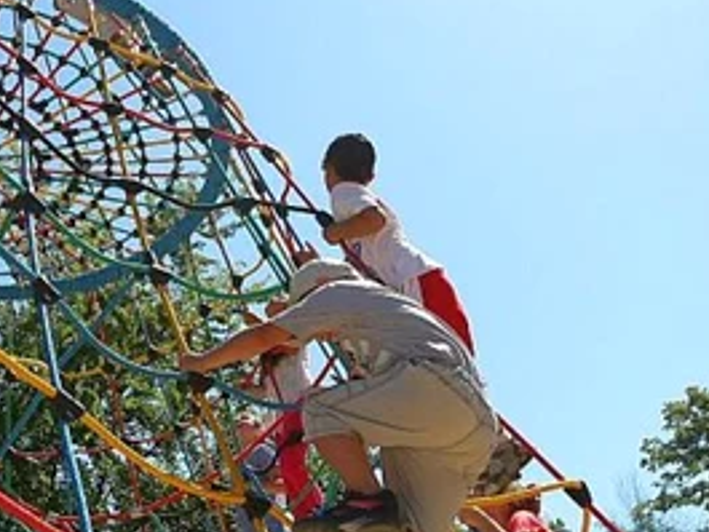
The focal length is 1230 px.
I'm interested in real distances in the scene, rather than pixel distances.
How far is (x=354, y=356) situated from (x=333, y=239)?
33.0 inches

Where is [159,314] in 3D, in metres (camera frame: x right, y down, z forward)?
(-1.63, 0.40, 10.17)

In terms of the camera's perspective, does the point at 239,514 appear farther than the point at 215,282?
No

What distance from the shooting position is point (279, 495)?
19.6ft

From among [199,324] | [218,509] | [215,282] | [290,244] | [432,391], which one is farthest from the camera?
[215,282]

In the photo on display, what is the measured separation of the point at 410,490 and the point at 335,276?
2.50 feet

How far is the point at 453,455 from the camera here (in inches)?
134

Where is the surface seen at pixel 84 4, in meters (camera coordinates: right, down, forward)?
(-1.19, -1.15, 5.35)

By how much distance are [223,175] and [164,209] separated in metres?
1.49

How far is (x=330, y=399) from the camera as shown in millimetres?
3325

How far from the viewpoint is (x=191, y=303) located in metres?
8.92

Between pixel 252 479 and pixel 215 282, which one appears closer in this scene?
pixel 252 479

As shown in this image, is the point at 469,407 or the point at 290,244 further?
the point at 290,244

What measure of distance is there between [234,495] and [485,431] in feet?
2.79

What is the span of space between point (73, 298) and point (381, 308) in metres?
4.11

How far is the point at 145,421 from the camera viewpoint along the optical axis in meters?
11.7

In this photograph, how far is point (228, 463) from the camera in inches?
164

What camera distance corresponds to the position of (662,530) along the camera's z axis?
1095 inches

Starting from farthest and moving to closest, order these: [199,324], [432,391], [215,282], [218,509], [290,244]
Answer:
1. [215,282]
2. [199,324]
3. [218,509]
4. [290,244]
5. [432,391]

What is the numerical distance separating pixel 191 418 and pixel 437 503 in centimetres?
415

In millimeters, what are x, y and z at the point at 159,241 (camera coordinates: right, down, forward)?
(-1006, -125, 6283)

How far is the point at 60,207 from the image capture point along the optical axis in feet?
21.6

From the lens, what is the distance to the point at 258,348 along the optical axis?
3435 millimetres
